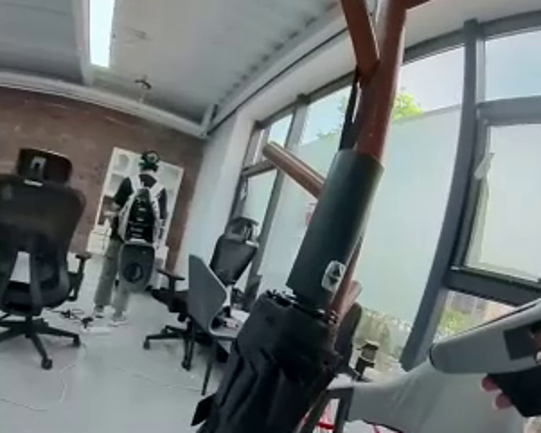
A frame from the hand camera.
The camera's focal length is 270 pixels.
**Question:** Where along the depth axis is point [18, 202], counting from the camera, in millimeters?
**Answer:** roughly 1050 mm

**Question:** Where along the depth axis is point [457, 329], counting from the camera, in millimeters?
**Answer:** roughly 1041 mm

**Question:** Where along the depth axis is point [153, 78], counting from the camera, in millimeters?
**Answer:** roughly 3409 mm

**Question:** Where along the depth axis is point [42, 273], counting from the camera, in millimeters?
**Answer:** roughly 1129 mm

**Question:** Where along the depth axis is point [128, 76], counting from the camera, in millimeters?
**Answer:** roughly 3382 mm

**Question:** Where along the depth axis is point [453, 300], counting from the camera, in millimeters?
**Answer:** roughly 1106 mm

